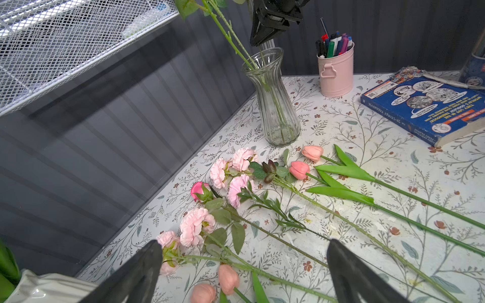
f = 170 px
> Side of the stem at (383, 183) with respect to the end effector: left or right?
right
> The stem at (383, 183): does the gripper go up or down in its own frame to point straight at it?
Down.
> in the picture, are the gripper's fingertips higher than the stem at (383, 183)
No.
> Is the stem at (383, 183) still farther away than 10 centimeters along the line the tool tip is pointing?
Yes.
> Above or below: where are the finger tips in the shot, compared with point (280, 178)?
Below.
